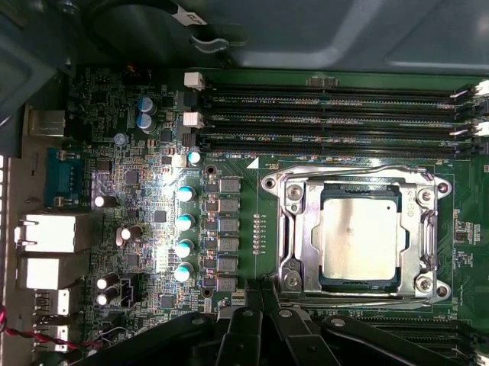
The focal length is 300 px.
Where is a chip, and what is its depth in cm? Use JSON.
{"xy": [228, 184], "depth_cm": 16.2}
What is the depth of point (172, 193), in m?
0.16
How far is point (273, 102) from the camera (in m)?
0.17
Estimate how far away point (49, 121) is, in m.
0.14
